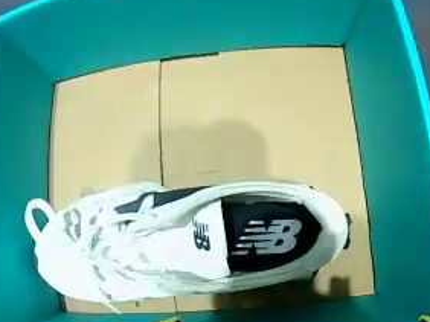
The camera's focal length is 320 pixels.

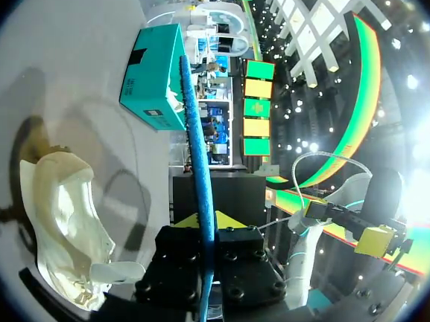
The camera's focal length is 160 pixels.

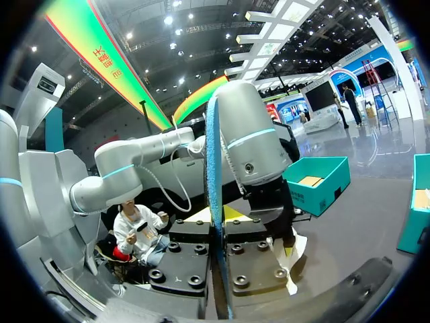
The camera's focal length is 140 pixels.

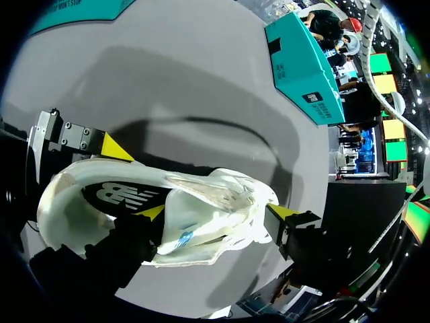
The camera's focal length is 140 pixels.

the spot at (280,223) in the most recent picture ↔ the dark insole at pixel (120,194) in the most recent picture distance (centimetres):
13.4
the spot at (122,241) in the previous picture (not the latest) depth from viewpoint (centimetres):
88.1
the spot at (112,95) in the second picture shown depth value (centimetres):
30.9
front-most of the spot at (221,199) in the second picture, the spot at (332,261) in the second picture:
spot at (221,199) in the second picture
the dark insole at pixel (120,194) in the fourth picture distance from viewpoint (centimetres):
10.5
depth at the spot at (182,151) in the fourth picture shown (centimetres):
18.6
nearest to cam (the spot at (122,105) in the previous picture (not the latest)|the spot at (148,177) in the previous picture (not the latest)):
spot at (148,177) in the previous picture (not the latest)
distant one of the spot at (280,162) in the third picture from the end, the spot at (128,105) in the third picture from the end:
spot at (280,162) in the third picture from the end
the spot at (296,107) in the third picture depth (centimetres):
654.7
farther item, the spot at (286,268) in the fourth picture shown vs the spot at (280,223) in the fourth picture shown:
spot at (286,268) in the fourth picture shown
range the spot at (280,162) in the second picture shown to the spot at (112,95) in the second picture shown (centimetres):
716.1
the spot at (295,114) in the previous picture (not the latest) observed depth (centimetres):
658.6
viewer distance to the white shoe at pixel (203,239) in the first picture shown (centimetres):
21.9
